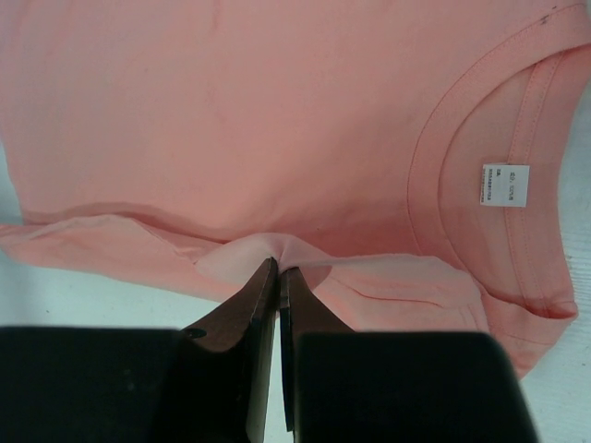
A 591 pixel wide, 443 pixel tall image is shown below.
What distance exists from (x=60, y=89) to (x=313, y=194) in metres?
0.35

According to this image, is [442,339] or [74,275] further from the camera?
[74,275]

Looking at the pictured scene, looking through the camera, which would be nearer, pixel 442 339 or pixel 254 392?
pixel 442 339

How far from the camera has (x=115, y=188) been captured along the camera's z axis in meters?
0.41

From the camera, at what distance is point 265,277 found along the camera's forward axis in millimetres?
118

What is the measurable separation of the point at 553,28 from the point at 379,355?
0.780ft

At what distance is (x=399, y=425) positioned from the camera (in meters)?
0.03

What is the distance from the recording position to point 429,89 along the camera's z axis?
22.9 cm

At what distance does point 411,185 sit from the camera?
0.818 ft

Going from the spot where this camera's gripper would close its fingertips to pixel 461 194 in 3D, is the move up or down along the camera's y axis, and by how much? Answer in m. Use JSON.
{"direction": "up", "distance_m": 0.038}

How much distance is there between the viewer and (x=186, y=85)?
1.067 ft

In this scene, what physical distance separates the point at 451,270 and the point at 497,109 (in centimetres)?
10.8

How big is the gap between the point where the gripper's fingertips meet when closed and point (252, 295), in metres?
0.05

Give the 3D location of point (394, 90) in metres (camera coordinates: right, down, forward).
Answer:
(0.066, -0.091, 0.239)

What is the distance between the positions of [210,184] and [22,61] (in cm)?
32.2

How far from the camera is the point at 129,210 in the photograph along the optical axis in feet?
1.34

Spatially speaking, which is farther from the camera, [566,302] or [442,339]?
[566,302]

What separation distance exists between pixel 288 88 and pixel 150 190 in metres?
0.20

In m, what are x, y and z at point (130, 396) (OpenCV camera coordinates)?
(-0.014, 0.014, 0.029)

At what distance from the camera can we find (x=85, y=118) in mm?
409

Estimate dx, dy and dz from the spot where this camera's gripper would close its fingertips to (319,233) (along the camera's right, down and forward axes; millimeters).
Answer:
(26, -11, 145)

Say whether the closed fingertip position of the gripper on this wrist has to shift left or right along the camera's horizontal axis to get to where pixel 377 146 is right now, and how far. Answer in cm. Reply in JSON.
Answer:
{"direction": "right", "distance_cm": 6.4}

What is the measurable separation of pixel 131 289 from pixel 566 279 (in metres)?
0.44

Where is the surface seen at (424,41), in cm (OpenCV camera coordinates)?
(8.0, -11.6, 22.4)

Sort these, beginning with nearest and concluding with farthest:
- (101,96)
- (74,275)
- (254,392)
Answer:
1. (254,392)
2. (101,96)
3. (74,275)

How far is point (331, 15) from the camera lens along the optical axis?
0.25 m

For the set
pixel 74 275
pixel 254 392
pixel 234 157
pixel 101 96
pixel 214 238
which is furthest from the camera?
pixel 74 275
